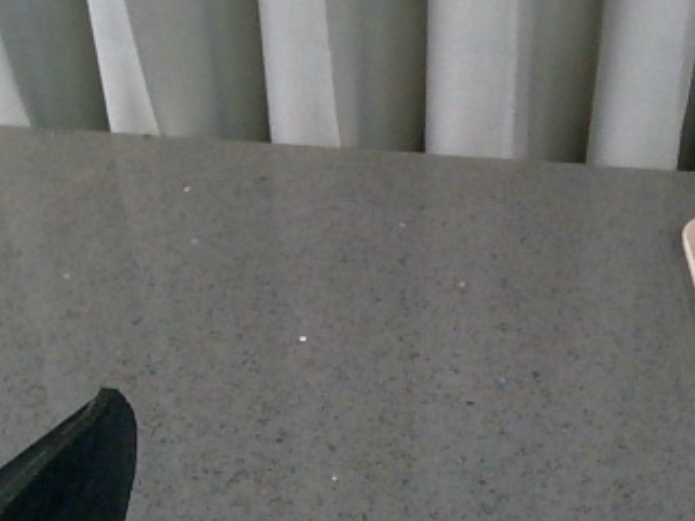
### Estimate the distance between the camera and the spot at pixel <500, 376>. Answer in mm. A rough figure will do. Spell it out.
Four hundred sixty-eight millimetres

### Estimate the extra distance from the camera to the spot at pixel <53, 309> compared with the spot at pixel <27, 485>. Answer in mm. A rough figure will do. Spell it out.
Four hundred forty-nine millimetres

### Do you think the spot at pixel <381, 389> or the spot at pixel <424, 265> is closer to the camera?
The spot at pixel <381, 389>

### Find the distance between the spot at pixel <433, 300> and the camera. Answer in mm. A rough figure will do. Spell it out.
Five hundred twenty-nine millimetres

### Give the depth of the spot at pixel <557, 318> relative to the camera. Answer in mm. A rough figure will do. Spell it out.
Five hundred eleven millimetres

